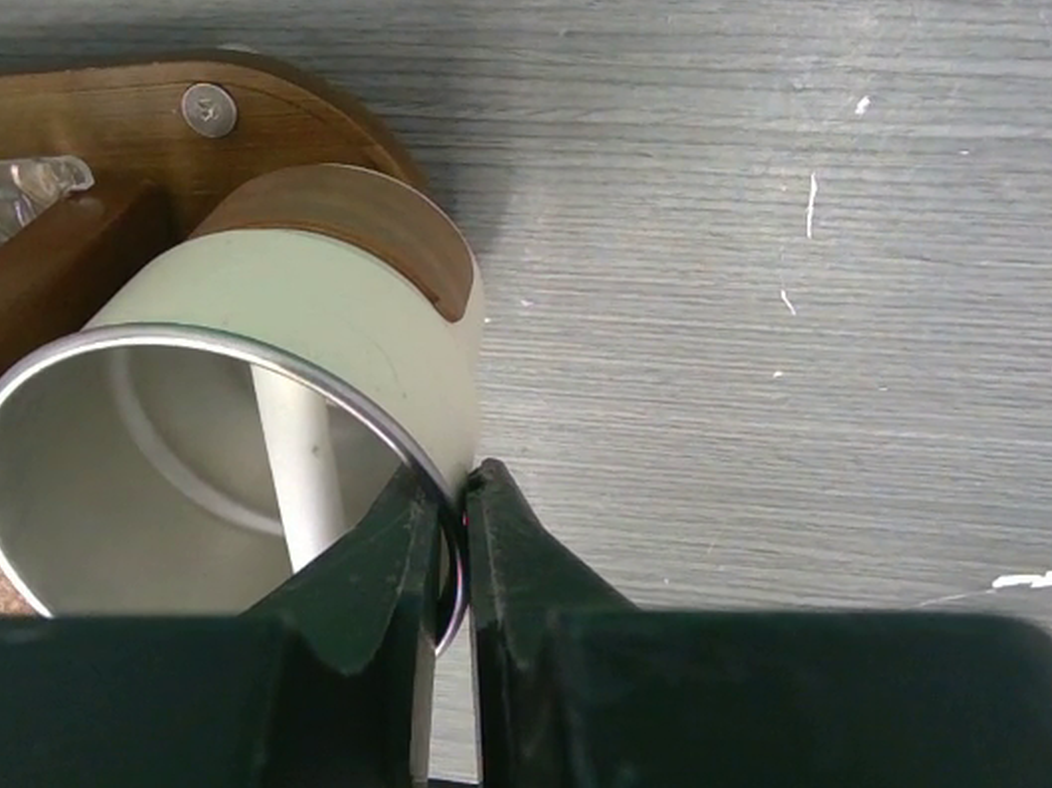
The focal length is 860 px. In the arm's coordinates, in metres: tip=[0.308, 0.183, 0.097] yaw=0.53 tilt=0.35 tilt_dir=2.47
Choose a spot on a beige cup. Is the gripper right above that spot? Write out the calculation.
Beige cup: at (199, 432)
Where the gripper would land: (497, 267)
Error right in the picture ≈ -0.053 m
Error up in the picture ≈ -0.008 m
Picture right, in the arm's axes = (cos(yaw), sin(yaw)) = (cos(0.53), sin(0.53)) = (0.863, 0.506)
Picture up, in the arm's axes = (-sin(yaw), cos(yaw)) = (-0.506, 0.863)
Move = error right × picture right + error up × picture up = -0.053 × (0.863, 0.506) + (-0.008) × (-0.506, 0.863) = (-0.042, -0.034) m
Goal = tip + move = (0.308, 0.183) + (-0.042, -0.034) = (0.266, 0.149) m
Length of the move = √((-0.042)² + (-0.034)²) = 0.054 m
Lined up (within 0.02 m)? 0.054 ≥ 0.02, so no
